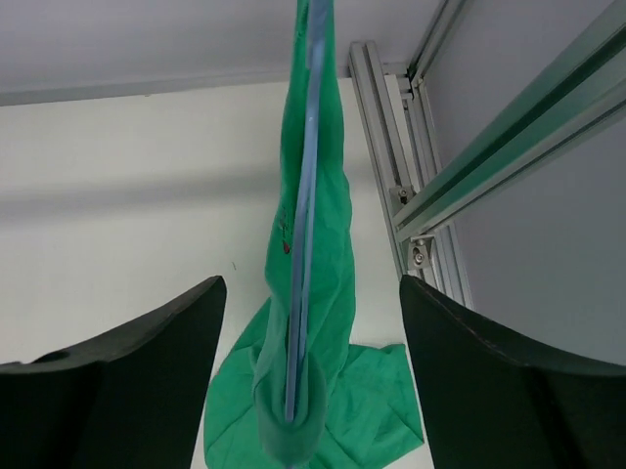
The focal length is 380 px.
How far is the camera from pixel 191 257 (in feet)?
1.787

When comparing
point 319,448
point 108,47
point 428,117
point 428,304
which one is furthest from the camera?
point 428,117

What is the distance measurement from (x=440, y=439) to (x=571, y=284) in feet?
1.109

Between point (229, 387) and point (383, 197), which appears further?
point (383, 197)

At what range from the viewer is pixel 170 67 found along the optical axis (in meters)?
0.593

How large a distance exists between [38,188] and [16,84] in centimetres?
17.2

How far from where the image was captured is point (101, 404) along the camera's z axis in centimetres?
6.5

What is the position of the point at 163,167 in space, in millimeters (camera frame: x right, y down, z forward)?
(-226, -108, 571)

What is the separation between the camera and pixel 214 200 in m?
0.566

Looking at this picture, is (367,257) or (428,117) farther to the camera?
(428,117)

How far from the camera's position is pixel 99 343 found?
8.4cm

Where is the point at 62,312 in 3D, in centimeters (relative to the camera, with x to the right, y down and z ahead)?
(-34.4, 9.9, 51.6)

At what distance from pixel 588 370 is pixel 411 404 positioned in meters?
0.511

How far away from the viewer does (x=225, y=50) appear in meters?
0.574

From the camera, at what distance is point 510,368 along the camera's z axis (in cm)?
6.6

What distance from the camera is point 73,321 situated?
20.23 inches

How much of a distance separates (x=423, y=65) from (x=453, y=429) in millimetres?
656
